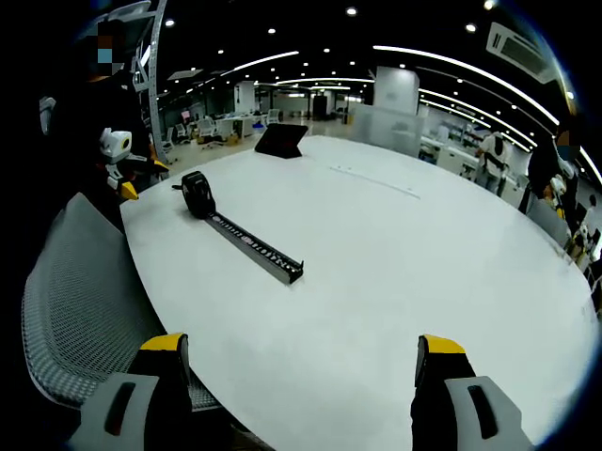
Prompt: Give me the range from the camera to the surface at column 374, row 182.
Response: About 50.8 centimeters.

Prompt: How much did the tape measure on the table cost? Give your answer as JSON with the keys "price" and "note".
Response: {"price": null, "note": "can't tell from the photo"}

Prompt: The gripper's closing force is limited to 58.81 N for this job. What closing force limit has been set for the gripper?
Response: The gripper's closing force limit is 58.81 N.

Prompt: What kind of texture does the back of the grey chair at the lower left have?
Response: A fine mesh weave

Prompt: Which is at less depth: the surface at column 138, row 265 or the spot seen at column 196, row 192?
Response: The surface at column 138, row 265.

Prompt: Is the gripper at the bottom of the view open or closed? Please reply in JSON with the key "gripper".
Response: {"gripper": "open"}

